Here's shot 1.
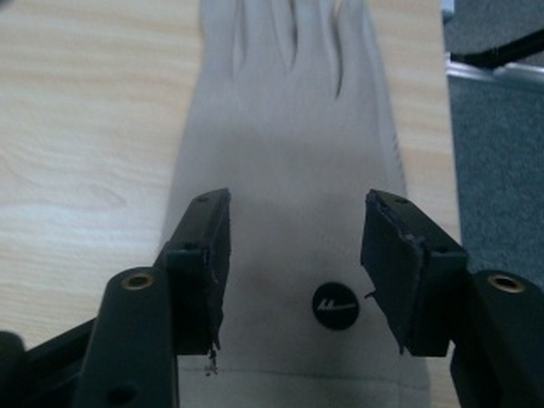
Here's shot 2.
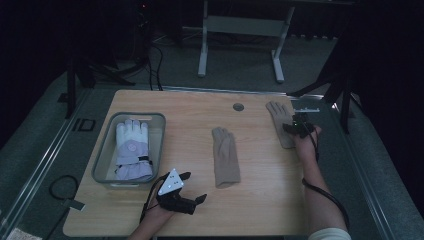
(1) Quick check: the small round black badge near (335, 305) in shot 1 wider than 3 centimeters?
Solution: No.
